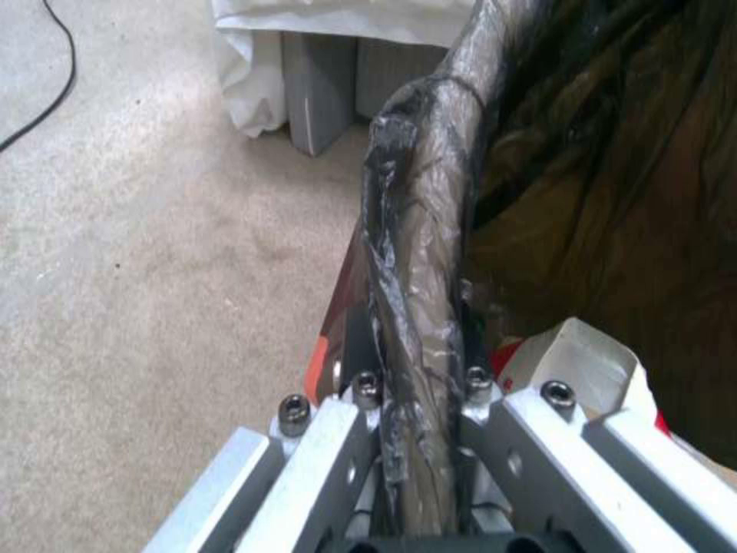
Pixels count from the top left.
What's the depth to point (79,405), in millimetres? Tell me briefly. Close to 399 mm.
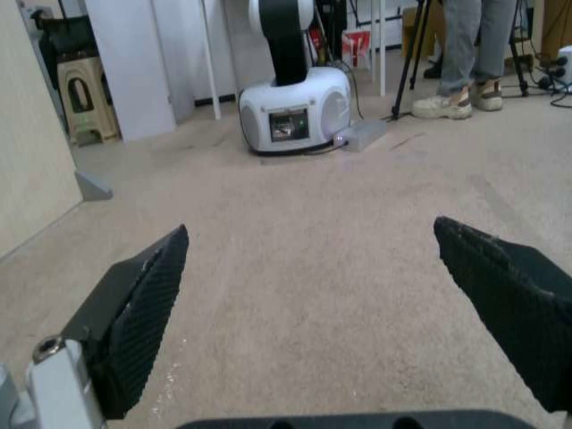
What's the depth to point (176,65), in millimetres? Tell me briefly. Close to 1837 mm.
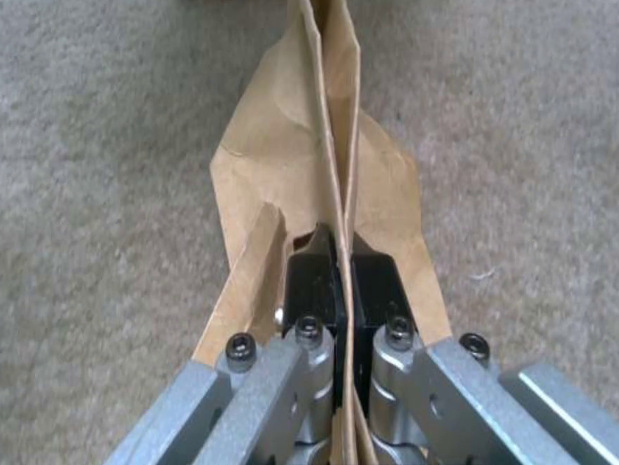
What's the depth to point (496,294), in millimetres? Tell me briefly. Close to 138 mm.
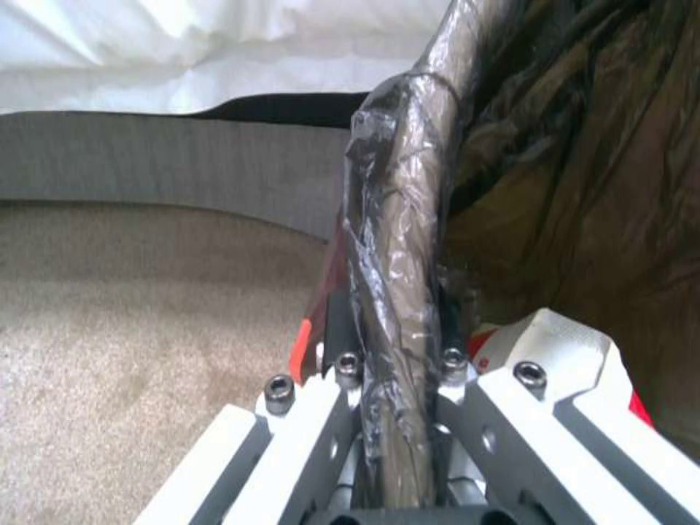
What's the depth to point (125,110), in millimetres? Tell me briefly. Close to 348 mm.
